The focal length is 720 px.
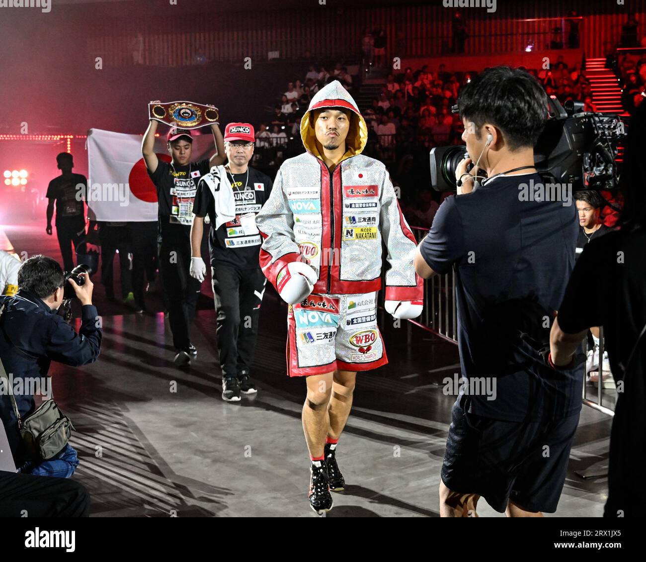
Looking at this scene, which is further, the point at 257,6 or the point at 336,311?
the point at 257,6

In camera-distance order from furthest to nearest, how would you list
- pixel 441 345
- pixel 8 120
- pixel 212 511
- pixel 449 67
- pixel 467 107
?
1. pixel 8 120
2. pixel 449 67
3. pixel 441 345
4. pixel 212 511
5. pixel 467 107

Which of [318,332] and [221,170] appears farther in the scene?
[221,170]

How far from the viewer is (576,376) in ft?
7.89

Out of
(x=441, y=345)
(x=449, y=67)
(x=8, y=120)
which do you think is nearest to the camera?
(x=441, y=345)

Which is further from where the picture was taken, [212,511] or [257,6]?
[257,6]

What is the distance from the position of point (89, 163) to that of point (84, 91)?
35.0 feet

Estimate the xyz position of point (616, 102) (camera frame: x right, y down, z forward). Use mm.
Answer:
(5887, -3574, 14359)

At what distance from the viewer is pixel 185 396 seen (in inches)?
219

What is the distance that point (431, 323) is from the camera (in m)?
7.84

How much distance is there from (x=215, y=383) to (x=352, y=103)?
2.95 meters

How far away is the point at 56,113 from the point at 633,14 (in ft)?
47.2

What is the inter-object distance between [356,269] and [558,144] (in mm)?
1559

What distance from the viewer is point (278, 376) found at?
618cm

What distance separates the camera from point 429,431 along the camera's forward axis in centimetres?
472

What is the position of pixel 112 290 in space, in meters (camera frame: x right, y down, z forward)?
(-2.97, 0.13, 10.11)

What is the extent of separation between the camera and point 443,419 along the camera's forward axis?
196 inches

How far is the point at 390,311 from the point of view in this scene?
3.79m

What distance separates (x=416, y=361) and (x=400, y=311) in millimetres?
2924

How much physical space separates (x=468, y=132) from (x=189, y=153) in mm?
4977

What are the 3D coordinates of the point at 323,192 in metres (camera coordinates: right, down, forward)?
(0.00, -0.45, 3.69)

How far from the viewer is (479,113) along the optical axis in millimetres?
2314

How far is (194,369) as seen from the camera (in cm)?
639
